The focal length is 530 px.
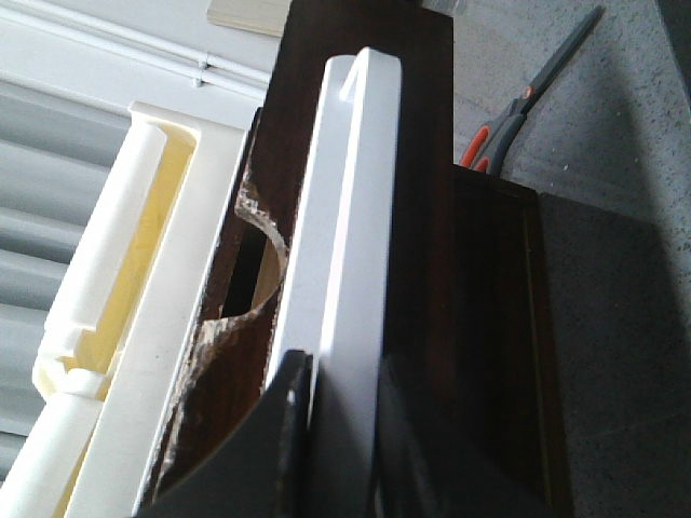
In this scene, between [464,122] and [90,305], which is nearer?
[90,305]

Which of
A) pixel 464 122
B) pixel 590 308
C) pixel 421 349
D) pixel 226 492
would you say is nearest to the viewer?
pixel 226 492

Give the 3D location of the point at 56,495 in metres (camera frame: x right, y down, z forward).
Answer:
(-0.120, 0.107, 0.223)

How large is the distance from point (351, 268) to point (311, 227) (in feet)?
0.07

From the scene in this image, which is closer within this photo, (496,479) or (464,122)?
(496,479)

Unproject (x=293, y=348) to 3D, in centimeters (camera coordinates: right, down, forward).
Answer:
(-1.1, 2.3, 11.2)

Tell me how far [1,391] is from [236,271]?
587 mm

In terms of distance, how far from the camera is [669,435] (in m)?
0.23

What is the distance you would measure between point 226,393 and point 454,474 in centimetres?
7.3

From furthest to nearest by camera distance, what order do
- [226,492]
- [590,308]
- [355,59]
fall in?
1. [590,308]
2. [355,59]
3. [226,492]

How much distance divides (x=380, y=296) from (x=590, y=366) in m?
0.23

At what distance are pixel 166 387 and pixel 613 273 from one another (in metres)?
0.24

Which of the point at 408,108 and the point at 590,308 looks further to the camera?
the point at 590,308

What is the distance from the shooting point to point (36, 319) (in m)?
0.72

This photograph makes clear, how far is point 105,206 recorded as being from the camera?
0.962 feet

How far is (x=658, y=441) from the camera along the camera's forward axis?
0.24 meters

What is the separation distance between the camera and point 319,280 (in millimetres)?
118

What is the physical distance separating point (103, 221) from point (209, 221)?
0.181 ft

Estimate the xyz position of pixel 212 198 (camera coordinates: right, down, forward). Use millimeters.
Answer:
(-78, -23, 309)

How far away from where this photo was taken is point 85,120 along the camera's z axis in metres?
0.93

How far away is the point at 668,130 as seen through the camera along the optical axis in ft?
0.92

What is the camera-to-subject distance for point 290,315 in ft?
0.37

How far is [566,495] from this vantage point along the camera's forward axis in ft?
0.90
